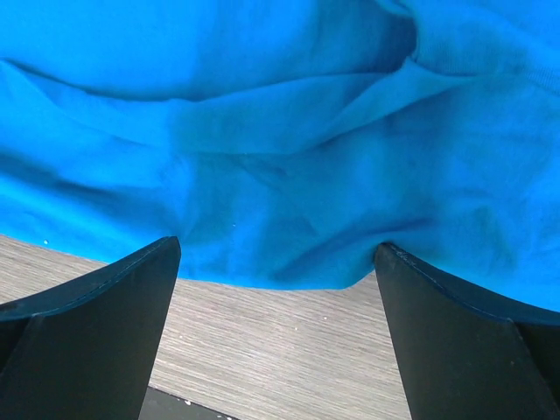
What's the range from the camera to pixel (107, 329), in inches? 4 in
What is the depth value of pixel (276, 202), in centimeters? 16 cm
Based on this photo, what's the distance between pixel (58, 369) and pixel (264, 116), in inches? 4 in
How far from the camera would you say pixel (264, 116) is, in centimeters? 14 cm
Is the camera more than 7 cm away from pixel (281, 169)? yes
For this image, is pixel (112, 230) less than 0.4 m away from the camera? yes
